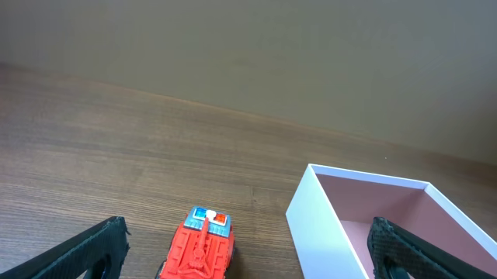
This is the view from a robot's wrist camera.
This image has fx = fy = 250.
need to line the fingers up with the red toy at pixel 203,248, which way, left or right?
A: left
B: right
A

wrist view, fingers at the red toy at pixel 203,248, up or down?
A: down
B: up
A

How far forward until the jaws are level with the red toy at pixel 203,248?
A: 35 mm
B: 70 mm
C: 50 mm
B

